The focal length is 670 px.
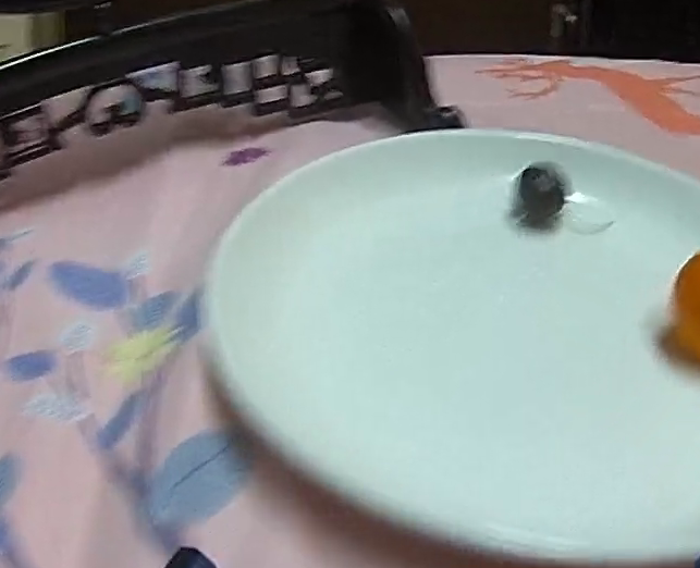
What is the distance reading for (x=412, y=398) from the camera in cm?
23.1

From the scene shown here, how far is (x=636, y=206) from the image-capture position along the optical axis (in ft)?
1.039

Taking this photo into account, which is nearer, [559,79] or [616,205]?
[616,205]

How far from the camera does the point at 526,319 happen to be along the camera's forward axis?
26.6 cm

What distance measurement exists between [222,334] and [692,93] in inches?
19.52

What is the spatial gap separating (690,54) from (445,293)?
0.999 meters

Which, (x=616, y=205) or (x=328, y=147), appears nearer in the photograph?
(x=616, y=205)

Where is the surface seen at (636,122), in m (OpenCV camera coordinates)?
(0.207, -0.126, 0.456)

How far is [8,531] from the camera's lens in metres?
0.191

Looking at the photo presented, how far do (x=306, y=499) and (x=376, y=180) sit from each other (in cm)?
17.1

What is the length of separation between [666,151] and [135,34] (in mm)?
345

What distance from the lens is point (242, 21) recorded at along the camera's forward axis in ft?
1.220

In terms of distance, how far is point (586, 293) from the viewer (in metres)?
0.279

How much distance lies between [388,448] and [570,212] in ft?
0.576

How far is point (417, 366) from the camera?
0.244 meters

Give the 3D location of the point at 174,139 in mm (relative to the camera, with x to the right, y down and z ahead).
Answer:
(-114, -94, 418)

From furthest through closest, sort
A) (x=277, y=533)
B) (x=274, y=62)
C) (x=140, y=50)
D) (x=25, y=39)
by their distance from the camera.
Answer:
(x=25, y=39) → (x=274, y=62) → (x=140, y=50) → (x=277, y=533)

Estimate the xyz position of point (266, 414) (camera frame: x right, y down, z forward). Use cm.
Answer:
(-2.4, 3.6, 18.6)

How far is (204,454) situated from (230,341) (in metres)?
0.038

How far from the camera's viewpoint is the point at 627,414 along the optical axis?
0.220 m

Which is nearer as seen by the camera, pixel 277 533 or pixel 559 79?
pixel 277 533

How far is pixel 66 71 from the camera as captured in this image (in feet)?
1.090

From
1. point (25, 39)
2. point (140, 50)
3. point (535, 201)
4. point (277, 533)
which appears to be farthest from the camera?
point (25, 39)
